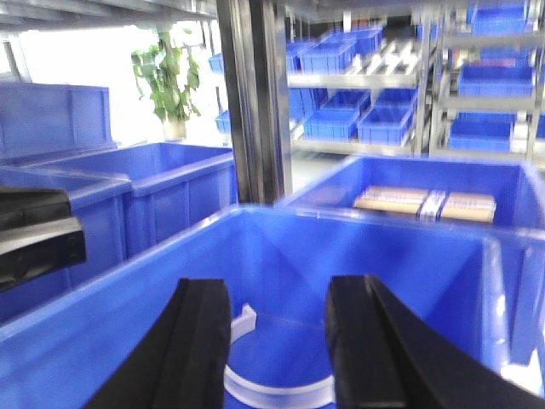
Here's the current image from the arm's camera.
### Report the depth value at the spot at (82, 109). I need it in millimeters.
1124 mm

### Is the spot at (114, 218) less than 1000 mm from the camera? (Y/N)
Y

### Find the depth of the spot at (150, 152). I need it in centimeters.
114.5 cm

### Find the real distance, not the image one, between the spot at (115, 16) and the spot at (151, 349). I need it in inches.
43.9 in

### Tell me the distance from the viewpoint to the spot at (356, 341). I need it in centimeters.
8.8 cm

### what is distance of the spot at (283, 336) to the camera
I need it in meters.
0.552 m

